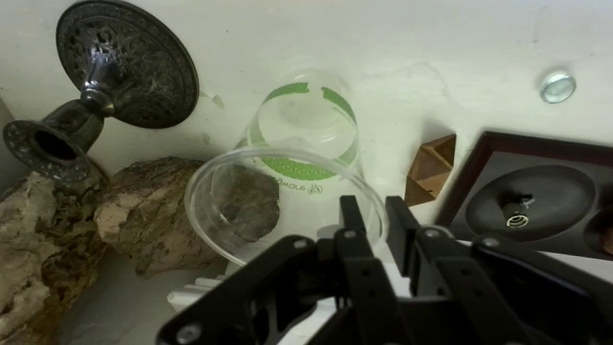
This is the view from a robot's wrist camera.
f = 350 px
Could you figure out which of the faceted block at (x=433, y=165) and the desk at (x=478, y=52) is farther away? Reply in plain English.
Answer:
The faceted block is further away.
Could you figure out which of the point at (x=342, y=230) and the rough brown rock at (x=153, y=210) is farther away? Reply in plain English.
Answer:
The rough brown rock at (x=153, y=210) is further away.
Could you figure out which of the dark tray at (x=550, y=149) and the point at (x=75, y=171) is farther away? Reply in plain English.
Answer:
The dark tray at (x=550, y=149) is further away.
